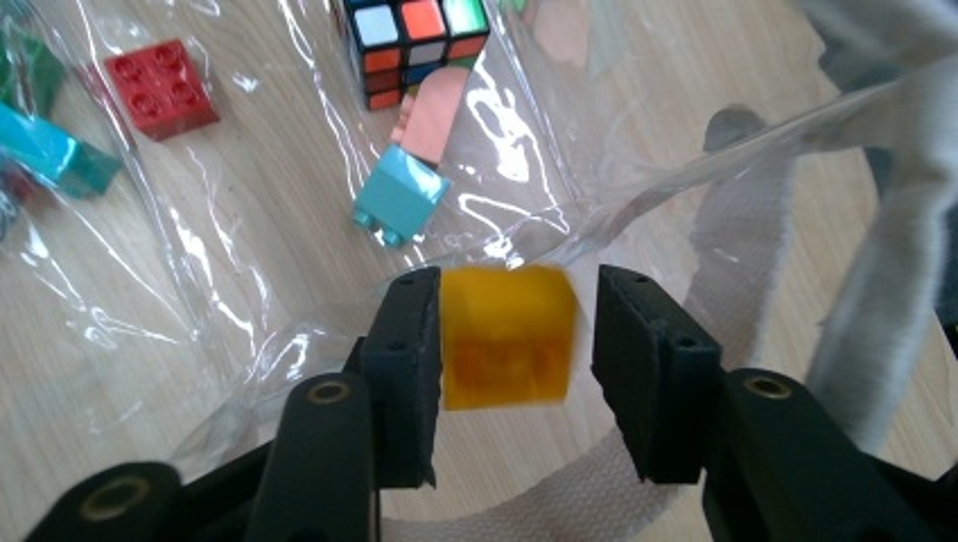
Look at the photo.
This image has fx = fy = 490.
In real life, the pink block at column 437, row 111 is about 4.2cm long.
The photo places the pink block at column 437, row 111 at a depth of 22.3cm.
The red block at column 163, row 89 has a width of 3.1cm.
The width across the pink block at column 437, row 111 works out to 2.5cm.
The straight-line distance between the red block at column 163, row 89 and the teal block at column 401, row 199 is 11.1cm.
